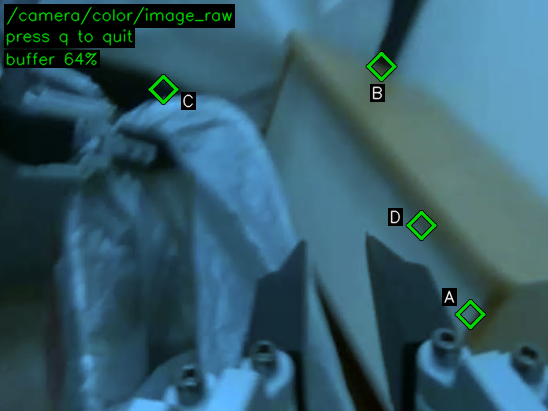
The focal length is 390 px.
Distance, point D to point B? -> About 43.6 cm
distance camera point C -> About 55.7 cm
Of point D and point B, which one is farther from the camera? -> Point B
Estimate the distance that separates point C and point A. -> About 44.5 cm
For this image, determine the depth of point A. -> About 34.7 cm
